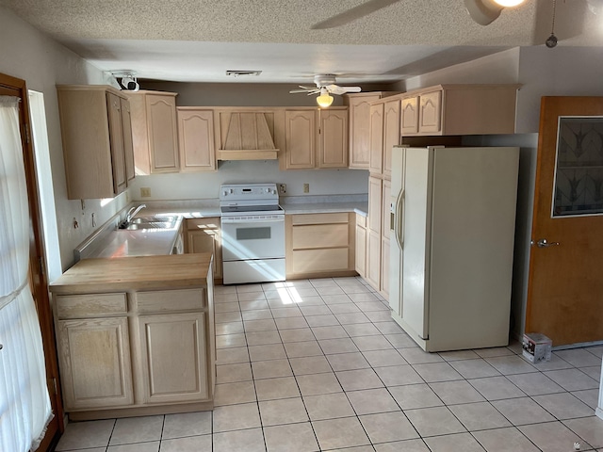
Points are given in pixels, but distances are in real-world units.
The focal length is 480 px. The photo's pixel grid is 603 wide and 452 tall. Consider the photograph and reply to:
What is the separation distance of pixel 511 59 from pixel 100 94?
291 cm

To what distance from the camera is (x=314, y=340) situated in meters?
3.99

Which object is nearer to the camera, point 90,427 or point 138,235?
point 90,427

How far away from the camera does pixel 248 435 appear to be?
8.90 feet

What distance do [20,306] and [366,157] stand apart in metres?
3.95

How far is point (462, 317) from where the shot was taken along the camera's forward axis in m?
3.71

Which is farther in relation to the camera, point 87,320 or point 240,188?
point 240,188

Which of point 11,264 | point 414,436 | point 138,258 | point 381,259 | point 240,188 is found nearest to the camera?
point 11,264

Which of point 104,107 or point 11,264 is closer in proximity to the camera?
point 11,264

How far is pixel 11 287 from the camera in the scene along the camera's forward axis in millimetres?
2072

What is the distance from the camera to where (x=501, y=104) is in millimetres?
3523

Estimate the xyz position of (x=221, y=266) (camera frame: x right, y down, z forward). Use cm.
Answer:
(-91, 47, 544)

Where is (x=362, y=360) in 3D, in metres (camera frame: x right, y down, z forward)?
(0.46, 1.02, 3.63)

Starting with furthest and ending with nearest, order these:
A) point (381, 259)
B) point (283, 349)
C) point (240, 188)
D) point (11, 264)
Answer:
point (240, 188) > point (381, 259) > point (283, 349) > point (11, 264)

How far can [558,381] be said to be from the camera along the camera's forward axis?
3.26 m

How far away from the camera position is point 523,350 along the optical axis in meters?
3.64

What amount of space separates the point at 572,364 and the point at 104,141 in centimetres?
363

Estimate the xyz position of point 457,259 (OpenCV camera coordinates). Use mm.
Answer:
(1190, 255, 3641)

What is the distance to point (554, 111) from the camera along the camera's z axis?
3.38 meters

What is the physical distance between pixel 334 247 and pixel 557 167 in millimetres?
2712

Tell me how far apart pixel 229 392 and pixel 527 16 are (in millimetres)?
2836

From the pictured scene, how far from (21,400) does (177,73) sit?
3484 mm

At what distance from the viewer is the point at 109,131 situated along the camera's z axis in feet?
10.2
